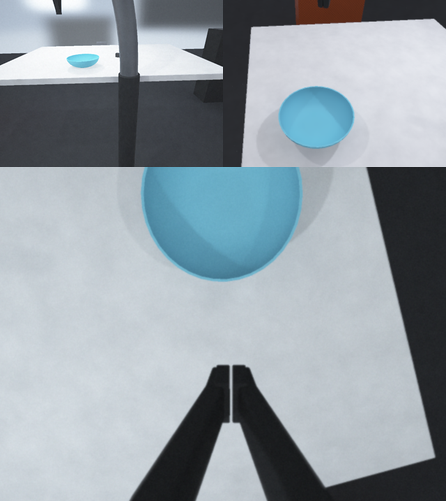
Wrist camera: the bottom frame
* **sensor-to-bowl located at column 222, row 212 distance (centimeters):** 35.5
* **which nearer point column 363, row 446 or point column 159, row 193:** point column 159, row 193
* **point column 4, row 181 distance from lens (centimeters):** 35.7
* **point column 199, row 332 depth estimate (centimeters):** 41.4
